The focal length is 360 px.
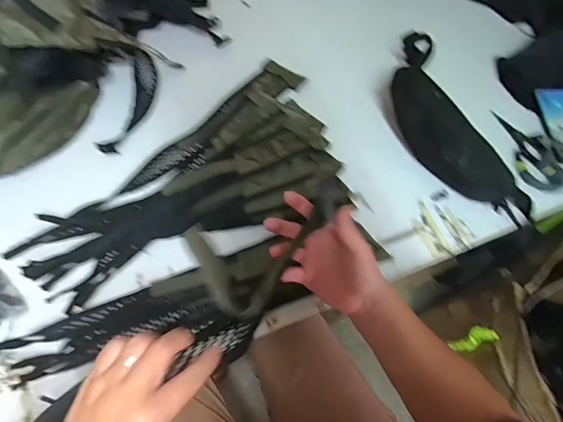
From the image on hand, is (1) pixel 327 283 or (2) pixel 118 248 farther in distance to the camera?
(2) pixel 118 248

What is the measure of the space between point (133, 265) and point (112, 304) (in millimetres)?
60

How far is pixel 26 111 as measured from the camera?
0.57m

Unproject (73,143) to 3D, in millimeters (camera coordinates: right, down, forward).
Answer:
(-357, -116, 623)

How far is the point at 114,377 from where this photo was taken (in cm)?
27.1

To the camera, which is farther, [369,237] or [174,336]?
[369,237]

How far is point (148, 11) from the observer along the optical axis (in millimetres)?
689

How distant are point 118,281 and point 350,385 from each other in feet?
1.24

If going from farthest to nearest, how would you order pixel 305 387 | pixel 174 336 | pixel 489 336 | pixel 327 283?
pixel 489 336, pixel 305 387, pixel 327 283, pixel 174 336

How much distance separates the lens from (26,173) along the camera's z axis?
0.60 metres

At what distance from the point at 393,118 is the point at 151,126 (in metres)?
0.44

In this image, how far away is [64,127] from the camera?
24.30 inches

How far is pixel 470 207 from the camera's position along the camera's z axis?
59.5cm

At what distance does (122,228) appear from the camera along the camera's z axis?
548 mm

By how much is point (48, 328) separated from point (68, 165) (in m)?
0.28

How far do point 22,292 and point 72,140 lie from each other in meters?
0.26

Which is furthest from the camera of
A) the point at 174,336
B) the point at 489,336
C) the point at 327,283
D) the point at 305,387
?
the point at 489,336

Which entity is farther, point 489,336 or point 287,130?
point 489,336

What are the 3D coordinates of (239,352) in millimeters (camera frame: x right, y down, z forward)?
(-39, 132, 338)

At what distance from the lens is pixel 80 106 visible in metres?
0.63

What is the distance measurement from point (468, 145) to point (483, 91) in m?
0.28

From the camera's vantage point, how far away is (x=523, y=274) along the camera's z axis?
82.6cm

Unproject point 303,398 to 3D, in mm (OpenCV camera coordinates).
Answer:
(32, 276, 534)
